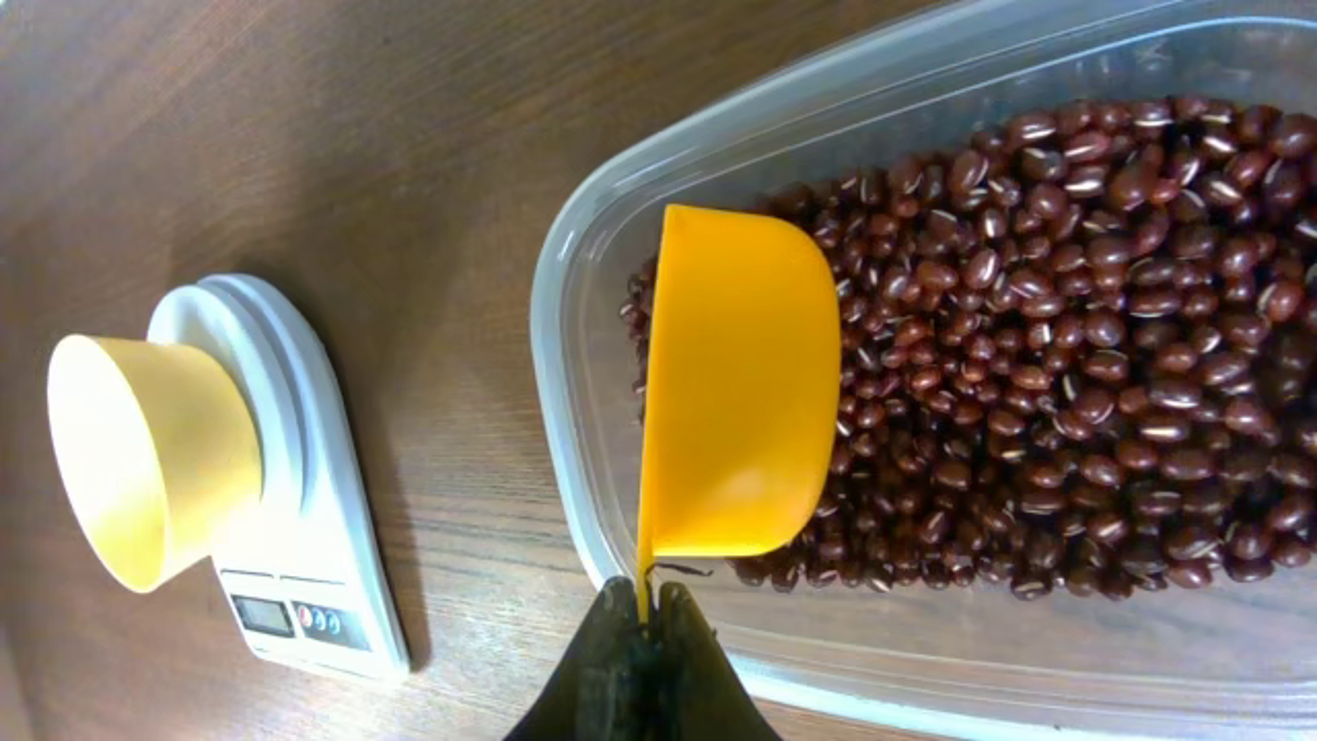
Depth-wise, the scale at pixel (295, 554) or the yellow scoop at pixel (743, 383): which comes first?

yellow scoop

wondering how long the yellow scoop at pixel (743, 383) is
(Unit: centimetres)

5.6

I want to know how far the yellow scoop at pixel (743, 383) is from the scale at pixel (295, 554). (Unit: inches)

12.8

